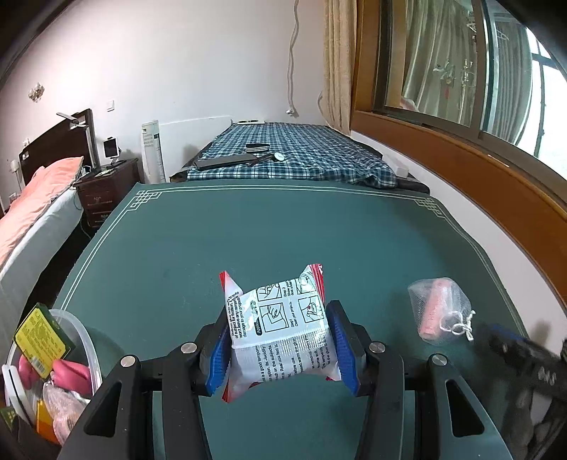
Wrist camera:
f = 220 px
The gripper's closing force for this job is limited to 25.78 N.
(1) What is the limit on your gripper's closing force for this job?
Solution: The closing force is limited to 25.78 N.
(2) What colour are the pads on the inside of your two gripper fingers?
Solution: The pads are blue.
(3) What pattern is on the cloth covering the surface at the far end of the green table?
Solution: It has a checked pattern of crossing dark and light lines.
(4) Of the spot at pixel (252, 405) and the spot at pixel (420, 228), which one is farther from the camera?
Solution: The spot at pixel (420, 228).
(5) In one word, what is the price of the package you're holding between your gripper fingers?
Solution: Unknown
